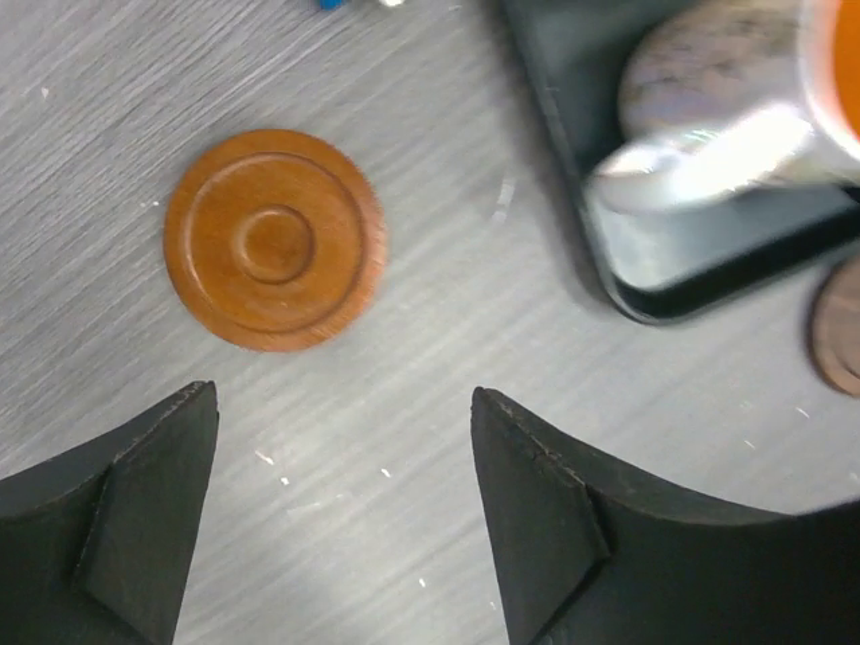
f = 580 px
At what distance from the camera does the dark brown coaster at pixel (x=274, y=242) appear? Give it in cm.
roughly 28.8 centimetres
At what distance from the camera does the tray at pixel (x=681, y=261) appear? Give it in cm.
roughly 30.6 centimetres
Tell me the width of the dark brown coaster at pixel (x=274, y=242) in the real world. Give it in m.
roughly 0.108 metres
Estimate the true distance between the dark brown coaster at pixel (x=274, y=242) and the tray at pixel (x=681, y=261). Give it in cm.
roughly 21.4 centimetres
